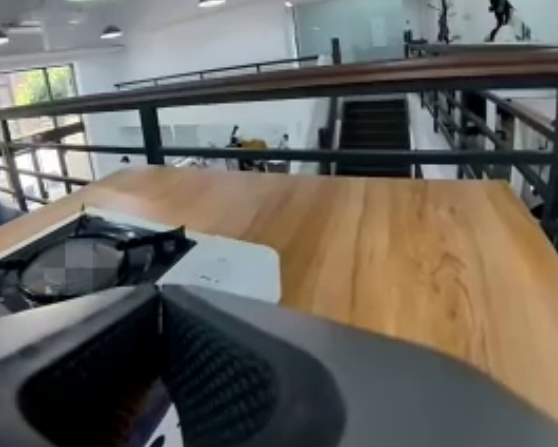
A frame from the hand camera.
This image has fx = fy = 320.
Prompt: How far does the stove at (125, 258) lie from the point of view of this shot? Give it in cm. A rough figure will do. Format: JSON
Response: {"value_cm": 34}

Prompt: Is point (272, 32) in excess of 1000 centimeters from the lens? Format: JSON
Response: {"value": false}

Prompt: From the camera, how far is point (424, 24)? Give it in cm. A rough figure will do. Format: JSON
Response: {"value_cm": 576}

Prompt: Point (401, 268) is how far from the camera? Give it in cm. A rough figure will do. Format: JSON
Response: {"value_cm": 46}

Prompt: Estimate the camera's range to point (15, 68). Give it in cm. A rough figure will do. Format: JSON
Response: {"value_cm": 429}

Prompt: Which sits in front relative to the camera, point (165, 277) or point (392, 195)? Format: JSON
Response: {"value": "point (165, 277)"}

Prompt: Range to point (22, 220)? Give it in cm. A rough figure will do. Format: JSON
Response: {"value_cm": 58}

Prompt: Distance between the stove at (125, 258) and point (165, 277) please
Give it in cm. A rough figure will do. Format: JSON
Response: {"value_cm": 6}

